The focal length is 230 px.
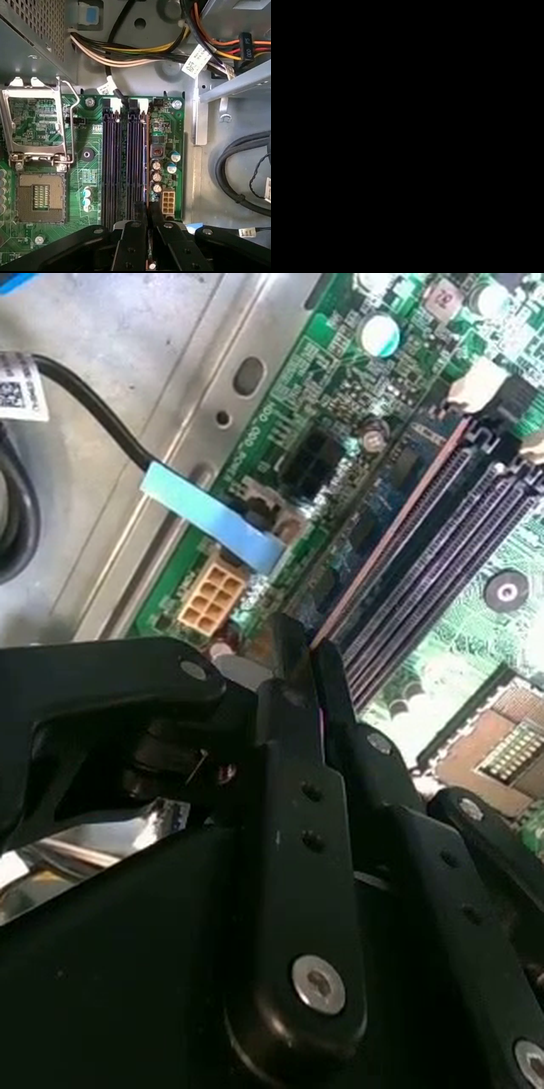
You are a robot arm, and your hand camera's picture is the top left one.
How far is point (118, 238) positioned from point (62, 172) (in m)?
0.099

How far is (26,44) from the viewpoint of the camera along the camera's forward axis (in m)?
0.104

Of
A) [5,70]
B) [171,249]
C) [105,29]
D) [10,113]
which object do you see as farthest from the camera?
[105,29]

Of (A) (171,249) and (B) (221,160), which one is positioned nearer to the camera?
(A) (171,249)

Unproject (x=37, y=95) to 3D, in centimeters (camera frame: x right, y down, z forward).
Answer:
(-7.2, -2.9, 16.5)

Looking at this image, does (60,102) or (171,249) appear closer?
(171,249)

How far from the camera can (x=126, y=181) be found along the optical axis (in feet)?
0.605

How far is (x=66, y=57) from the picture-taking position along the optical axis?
0.537 ft

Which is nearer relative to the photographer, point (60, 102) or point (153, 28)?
point (60, 102)

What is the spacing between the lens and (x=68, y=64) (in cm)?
17.1

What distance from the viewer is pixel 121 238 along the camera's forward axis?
0.328 ft

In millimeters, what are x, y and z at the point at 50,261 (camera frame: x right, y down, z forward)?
(-30, 45, 78)

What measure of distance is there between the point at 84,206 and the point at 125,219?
3.6 centimetres

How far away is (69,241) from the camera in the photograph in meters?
0.092

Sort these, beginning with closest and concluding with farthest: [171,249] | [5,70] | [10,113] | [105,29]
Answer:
[171,249] → [5,70] → [10,113] → [105,29]

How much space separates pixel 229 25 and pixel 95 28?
0.354 feet

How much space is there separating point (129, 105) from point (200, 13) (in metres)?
0.079

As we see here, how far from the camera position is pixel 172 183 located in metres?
0.192

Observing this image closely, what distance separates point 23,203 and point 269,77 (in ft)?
0.635

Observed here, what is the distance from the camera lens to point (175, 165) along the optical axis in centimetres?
18.9

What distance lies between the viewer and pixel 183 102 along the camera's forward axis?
0.629 ft

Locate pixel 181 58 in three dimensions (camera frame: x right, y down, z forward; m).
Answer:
(0.038, -0.062, 0.187)

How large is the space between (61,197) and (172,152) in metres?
0.100
